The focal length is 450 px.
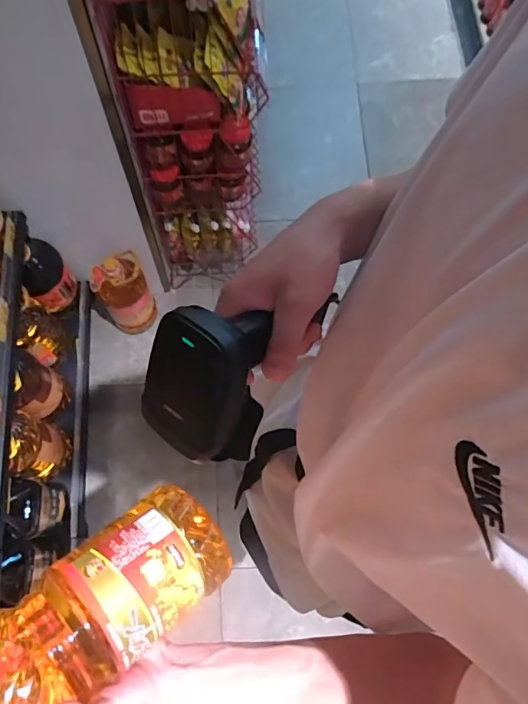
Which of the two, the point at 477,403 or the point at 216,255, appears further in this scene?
the point at 216,255

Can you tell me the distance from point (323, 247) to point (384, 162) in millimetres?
1617

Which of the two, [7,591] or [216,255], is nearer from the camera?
[7,591]

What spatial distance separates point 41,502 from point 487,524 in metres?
1.120

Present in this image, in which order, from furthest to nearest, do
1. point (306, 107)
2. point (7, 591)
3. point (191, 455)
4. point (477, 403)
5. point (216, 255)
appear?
point (306, 107) > point (216, 255) > point (7, 591) > point (191, 455) > point (477, 403)

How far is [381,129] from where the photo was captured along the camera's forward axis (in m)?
1.804

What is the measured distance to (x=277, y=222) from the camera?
167.3 centimetres

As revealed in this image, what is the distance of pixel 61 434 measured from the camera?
3.941 ft

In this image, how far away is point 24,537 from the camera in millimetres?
971

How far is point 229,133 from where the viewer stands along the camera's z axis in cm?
99.0

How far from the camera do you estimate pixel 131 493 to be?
1350 mm

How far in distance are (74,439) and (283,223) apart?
3.404 feet

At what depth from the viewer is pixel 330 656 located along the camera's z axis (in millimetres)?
360

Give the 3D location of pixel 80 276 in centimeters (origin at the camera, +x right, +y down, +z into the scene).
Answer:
(-54.6, -21.9, 131.9)

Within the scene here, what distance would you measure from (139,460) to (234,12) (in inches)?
44.74

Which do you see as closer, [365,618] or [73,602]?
[73,602]

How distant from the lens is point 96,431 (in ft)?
4.450

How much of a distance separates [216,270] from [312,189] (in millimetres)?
473

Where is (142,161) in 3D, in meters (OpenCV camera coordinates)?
(-0.280, -0.423, 1.043)

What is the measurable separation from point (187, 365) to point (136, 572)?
184 mm

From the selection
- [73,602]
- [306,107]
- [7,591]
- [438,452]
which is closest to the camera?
[438,452]

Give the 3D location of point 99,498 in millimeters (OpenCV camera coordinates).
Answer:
(-508, 451, 1308)

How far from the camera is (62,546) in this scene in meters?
1.131
